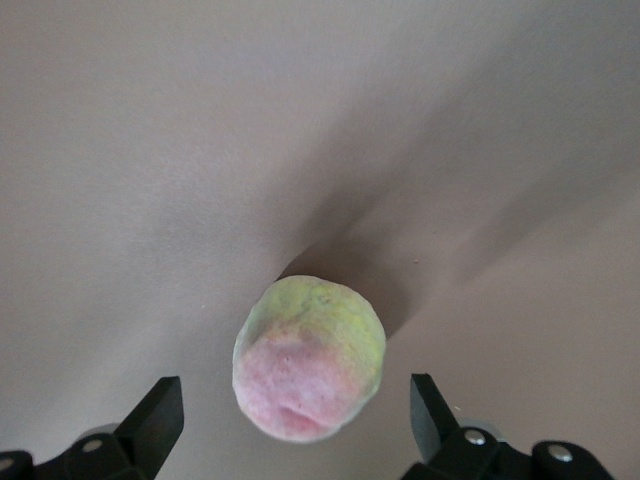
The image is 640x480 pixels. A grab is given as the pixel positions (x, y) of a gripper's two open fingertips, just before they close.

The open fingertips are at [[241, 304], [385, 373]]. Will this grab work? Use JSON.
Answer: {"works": true}

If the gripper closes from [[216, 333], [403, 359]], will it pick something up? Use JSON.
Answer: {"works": true}

